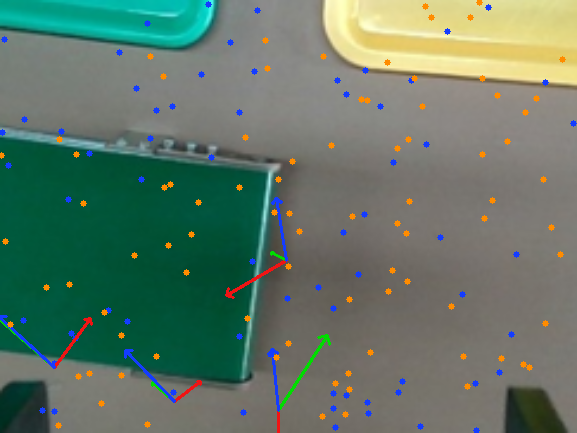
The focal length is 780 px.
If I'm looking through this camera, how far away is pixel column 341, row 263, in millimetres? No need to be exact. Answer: From where the picture was taken, pixel column 341, row 263 is about 599 millimetres away.
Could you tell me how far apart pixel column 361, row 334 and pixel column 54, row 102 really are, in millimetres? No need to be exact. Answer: Pixel column 54, row 102 lies at a distance from pixel column 361, row 334 of about 291 millimetres.
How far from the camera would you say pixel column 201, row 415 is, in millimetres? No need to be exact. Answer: Pixel column 201, row 415 is at a depth of 638 millimetres.
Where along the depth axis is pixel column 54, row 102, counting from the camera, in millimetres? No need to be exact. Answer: Measured from the camera, pixel column 54, row 102 is 581 millimetres away.
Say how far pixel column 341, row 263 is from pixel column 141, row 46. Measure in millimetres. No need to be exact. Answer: Pixel column 341, row 263 and pixel column 141, row 46 are 221 millimetres apart.
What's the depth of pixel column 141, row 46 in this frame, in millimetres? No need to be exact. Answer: Seen from the camera, pixel column 141, row 46 lies at a depth of 566 millimetres.
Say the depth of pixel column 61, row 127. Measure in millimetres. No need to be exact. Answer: From where the picture was taken, pixel column 61, row 127 is about 585 millimetres away.
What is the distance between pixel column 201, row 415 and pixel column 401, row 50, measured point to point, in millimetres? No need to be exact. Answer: The 3D distance between pixel column 201, row 415 and pixel column 401, row 50 comes to 326 millimetres.
